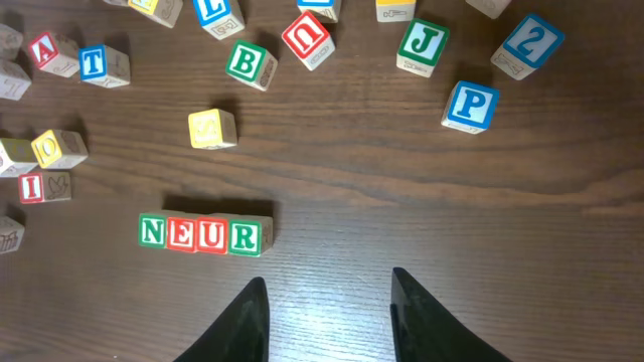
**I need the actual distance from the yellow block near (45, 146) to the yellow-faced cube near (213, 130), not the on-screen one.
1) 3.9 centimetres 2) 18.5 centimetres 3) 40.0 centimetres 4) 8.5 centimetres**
2

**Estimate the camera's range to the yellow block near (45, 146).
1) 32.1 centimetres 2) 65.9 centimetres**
1

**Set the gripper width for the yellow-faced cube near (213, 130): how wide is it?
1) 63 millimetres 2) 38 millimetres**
2

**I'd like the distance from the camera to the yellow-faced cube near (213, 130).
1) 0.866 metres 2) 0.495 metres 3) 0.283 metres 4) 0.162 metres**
3

